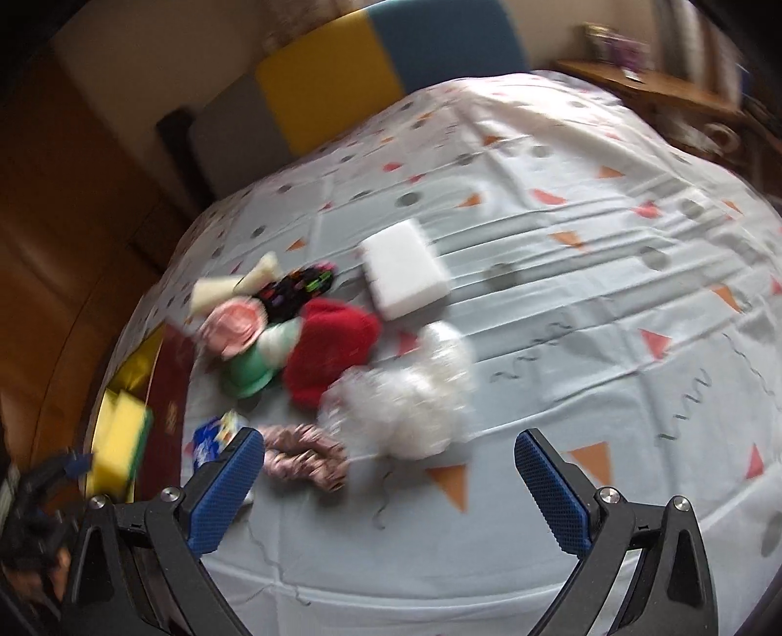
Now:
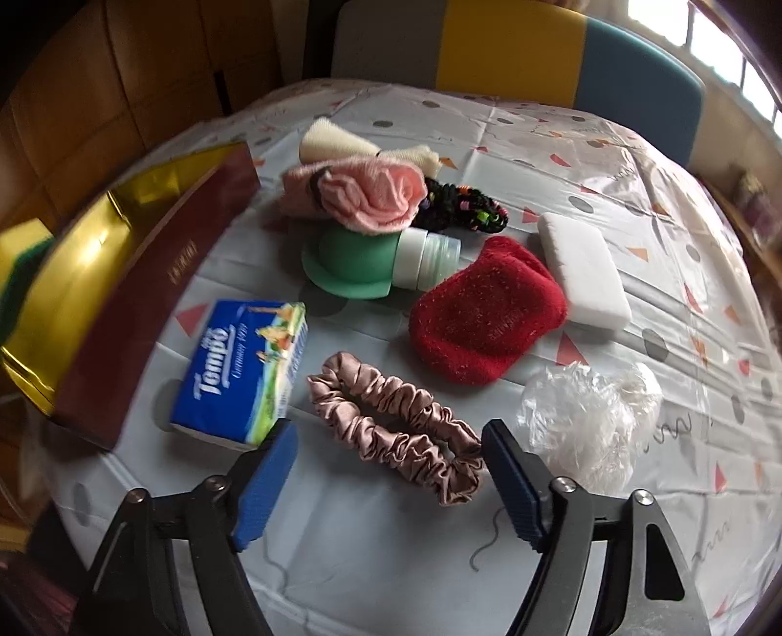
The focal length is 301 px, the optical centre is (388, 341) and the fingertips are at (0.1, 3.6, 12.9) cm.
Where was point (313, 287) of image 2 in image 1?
[236, 397]
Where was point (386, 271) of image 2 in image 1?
[262, 367]
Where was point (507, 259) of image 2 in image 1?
[311, 319]
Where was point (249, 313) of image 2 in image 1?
[209, 430]
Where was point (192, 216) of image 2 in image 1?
[164, 385]
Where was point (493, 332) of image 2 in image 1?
[327, 368]
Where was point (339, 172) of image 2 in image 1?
[207, 328]
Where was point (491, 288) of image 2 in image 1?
[309, 343]
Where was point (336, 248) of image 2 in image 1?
[233, 369]
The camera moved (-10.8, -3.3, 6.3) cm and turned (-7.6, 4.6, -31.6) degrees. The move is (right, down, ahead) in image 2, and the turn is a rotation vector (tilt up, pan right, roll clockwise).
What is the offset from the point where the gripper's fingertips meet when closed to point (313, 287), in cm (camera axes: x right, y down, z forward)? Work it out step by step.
Match in image 1: (236, 397)
Lens distortion: too large to triangulate
Depth by eye ≈ 17.9 cm
Right of the camera ≈ -4.6 cm
Down from the camera ≈ -3.3 cm
From the fingertips = (right, down, depth) - fingertips = (-4.6, -3.3, 17.9) - (0.1, 3.6, 12.9) = (-4.7, -6.9, 5.0) cm
Between the fingers? no
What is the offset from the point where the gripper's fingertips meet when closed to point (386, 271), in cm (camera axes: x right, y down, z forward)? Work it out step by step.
Match in image 1: (262, 367)
Lens distortion: too large to triangulate
Depth by eye ≈ 15.8 cm
Right of the camera = (x - centre x) × depth / focal length = (386 - 388) × 15.8 / 301 = -0.1 cm
Down from the camera = (y - centre y) × depth / focal length = (271 - 341) × 15.8 / 301 = -3.7 cm
From the fingertips = (right, down, depth) - fingertips = (-0.1, -3.7, 15.8) - (0.1, 3.6, 12.9) = (-0.2, -7.3, 2.9) cm
Between the fingers? no
